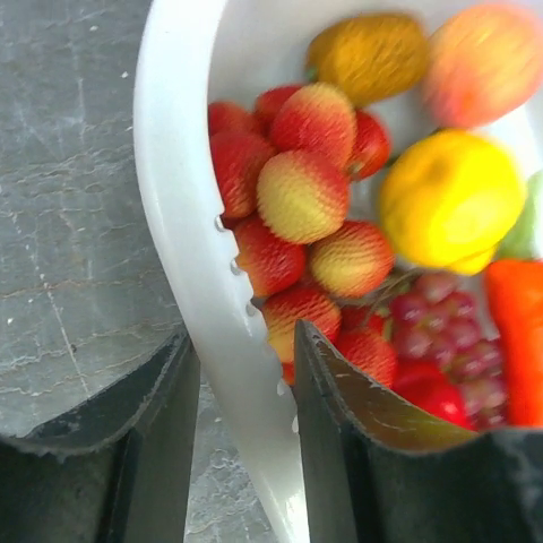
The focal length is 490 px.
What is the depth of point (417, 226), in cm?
24.8
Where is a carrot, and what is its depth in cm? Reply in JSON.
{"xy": [525, 300], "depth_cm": 27.7}
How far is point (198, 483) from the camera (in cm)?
26.4
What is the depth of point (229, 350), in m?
0.131
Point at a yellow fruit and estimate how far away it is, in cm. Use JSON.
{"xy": [369, 51], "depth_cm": 23.3}
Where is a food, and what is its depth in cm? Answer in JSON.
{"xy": [492, 42], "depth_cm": 24.3}
